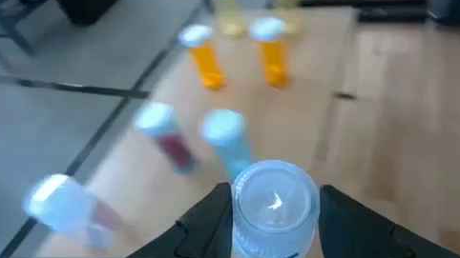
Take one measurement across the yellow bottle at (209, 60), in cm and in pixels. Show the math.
Real size ≈ 6.7 cm
Edge pixels: (190, 26), (223, 85)
Apparent size = √((223 - 190)² + (85 - 26)²) = 68 px
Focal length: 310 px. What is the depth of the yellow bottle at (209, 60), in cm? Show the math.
Distance = focal length × real size / apparent size = 310 × 6.7 / 68 = 30.5 cm
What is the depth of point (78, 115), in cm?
200.9
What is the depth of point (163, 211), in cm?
24.6
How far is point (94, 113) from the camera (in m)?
1.97
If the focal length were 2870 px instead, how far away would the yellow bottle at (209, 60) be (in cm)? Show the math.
Distance = focal length × real size / apparent size = 2870 × 6.7 / 68 = 282.8 cm
